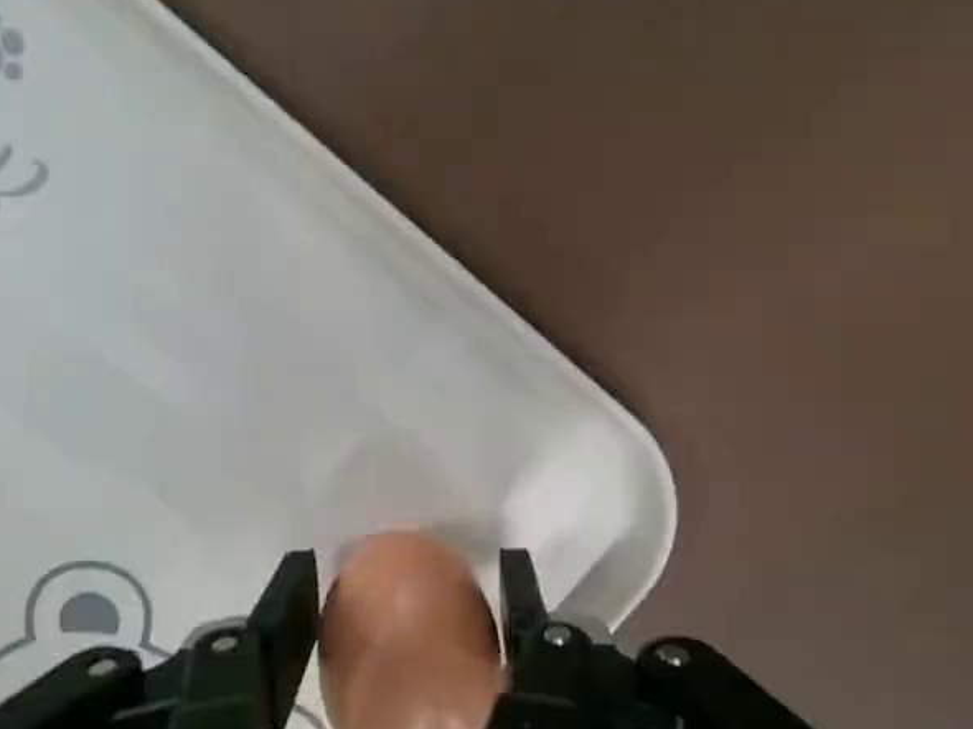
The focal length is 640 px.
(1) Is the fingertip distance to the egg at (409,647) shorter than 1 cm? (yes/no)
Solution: no
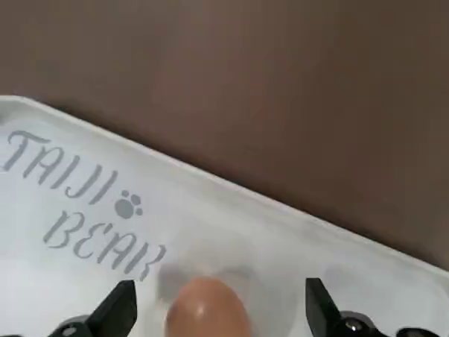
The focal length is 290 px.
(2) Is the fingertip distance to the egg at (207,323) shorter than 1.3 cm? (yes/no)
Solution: no
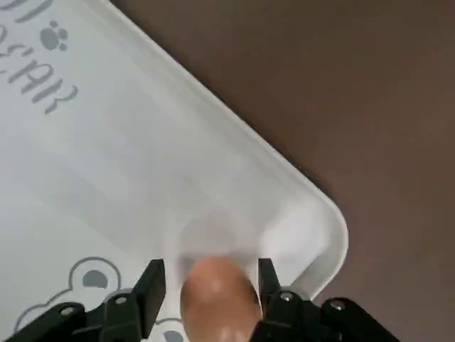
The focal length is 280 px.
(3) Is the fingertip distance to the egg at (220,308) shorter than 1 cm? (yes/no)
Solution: no
